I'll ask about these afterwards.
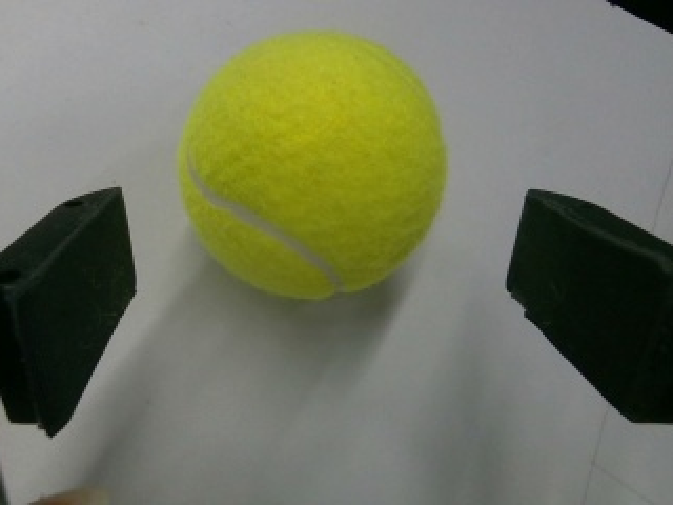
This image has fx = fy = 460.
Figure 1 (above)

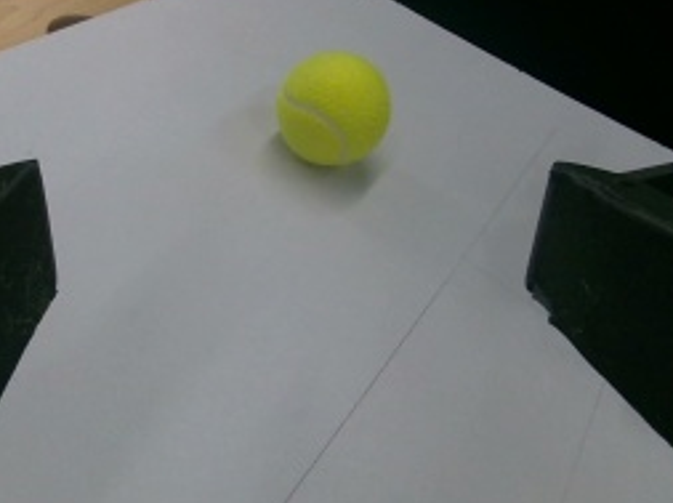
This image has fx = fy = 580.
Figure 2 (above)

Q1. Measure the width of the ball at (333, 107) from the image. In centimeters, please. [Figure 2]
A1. Approx. 6.3 cm.

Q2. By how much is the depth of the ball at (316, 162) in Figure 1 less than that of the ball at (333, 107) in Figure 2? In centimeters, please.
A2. 22.4 cm.

